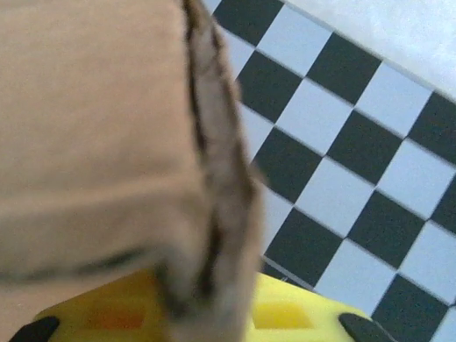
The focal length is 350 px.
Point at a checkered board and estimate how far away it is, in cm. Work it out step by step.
Pixel: (365, 153)
Edges: (264, 249), (375, 55)
Size in the image = √((375 - 264)² + (249 - 55)²) = 224 px
True size ≈ 15.4 cm
Distance from the camera = focal length × true size / size in the image = 350 × 15.4 / 224 = 24.1 cm
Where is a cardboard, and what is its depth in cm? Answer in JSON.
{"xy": [132, 79], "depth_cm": 22.5}
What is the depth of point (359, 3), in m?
0.28
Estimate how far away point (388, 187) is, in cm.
22.9
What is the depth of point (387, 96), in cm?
23.5
